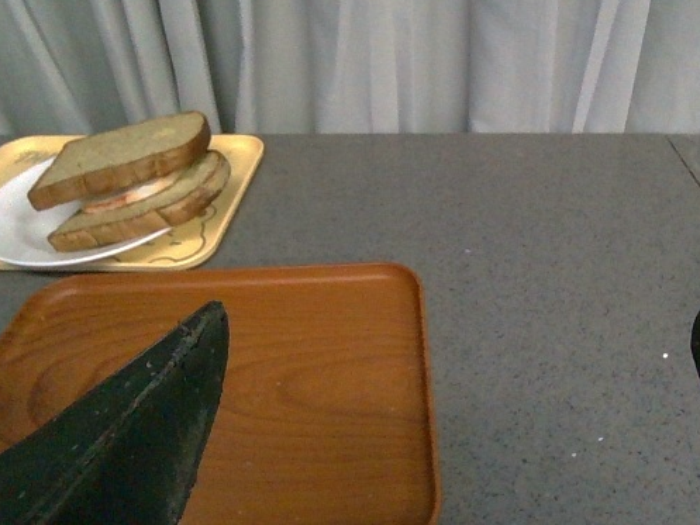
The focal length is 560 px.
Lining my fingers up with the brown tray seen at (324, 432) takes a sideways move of 6.4 cm left.
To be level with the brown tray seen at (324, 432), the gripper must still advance 15.0 cm.
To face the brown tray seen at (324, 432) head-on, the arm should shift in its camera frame down.
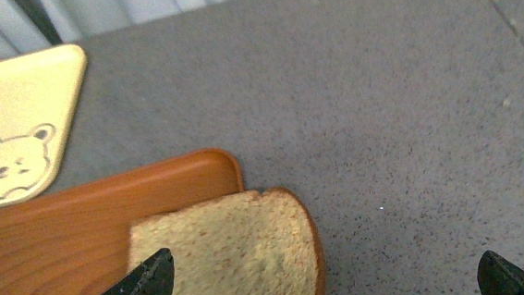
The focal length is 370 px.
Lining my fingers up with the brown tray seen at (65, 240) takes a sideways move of 20.7 cm left.
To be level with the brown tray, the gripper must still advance 16.8 cm.
